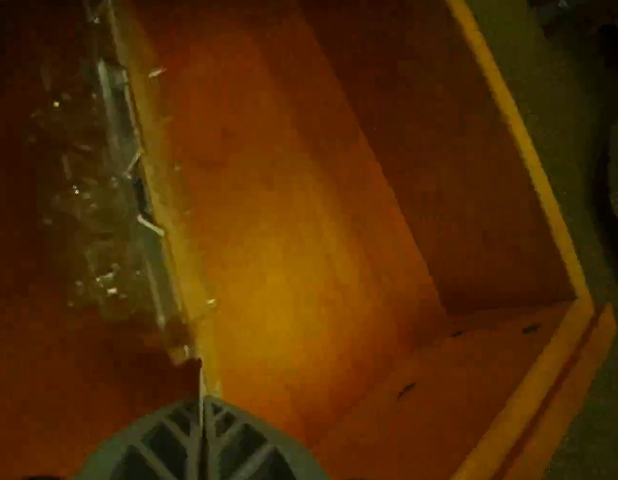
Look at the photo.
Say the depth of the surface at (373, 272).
25.8 cm
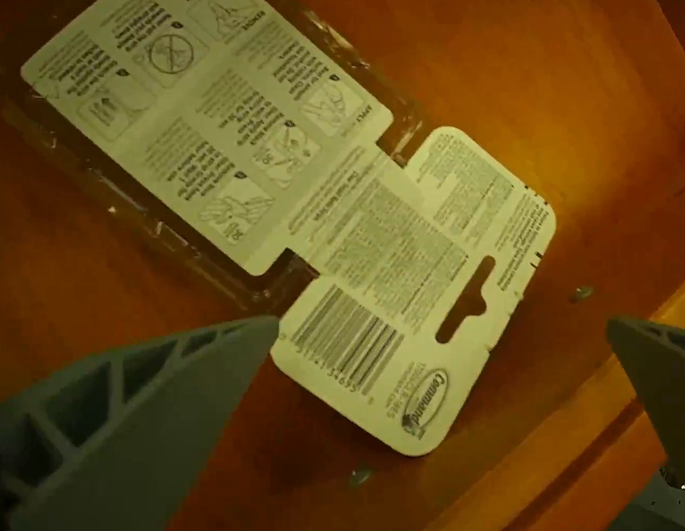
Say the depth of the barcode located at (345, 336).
15.5 cm
